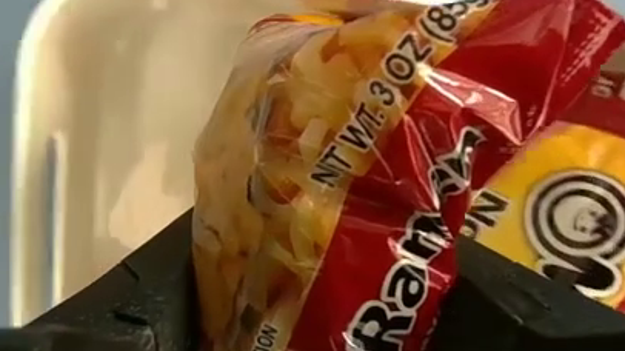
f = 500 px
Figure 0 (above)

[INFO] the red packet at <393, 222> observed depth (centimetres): 6.9
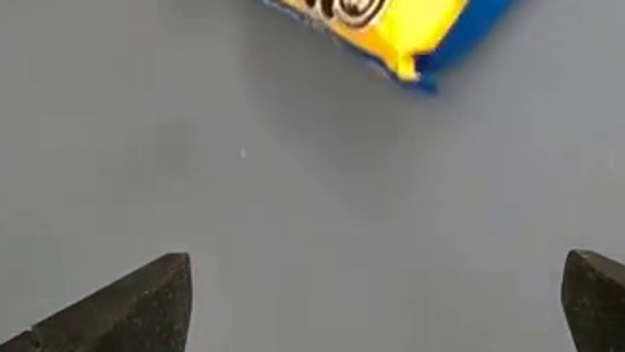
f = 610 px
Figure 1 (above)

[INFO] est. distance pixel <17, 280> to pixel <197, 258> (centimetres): 9.7
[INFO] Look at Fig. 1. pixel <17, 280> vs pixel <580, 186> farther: pixel <17, 280>
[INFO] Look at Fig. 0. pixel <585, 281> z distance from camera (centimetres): 12.2
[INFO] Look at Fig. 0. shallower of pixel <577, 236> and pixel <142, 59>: pixel <577, 236>
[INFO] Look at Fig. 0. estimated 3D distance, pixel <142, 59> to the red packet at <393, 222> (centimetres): 11.9
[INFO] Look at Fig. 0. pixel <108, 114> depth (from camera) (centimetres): 15.9
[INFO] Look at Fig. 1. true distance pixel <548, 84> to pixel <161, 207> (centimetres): 14.4
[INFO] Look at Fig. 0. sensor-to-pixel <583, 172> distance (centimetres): 12.6
